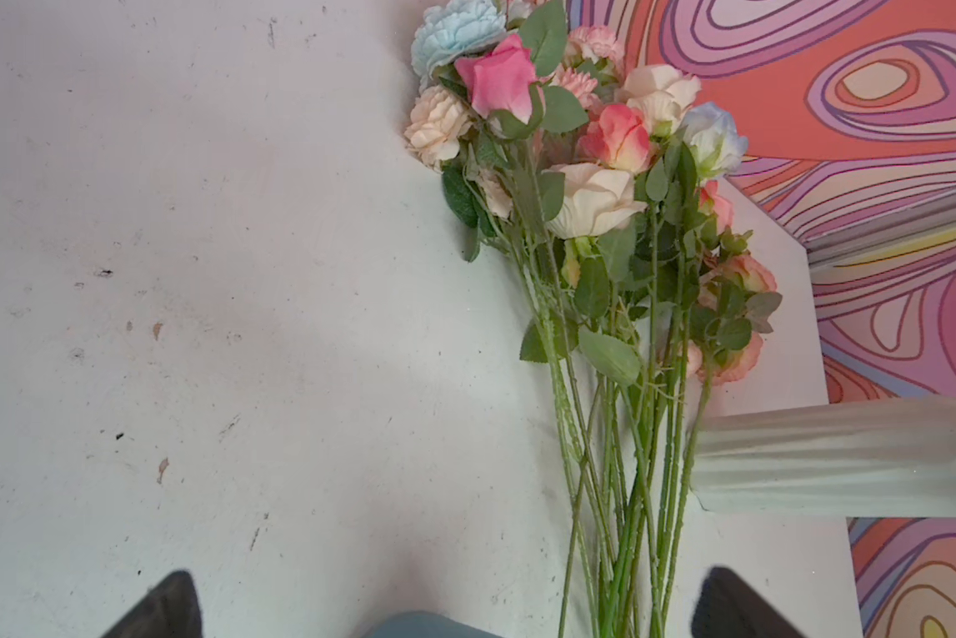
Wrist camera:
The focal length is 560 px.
The distance separating the white vase at pixel (935, 456) from the fingertips is 43.9 centimetres.
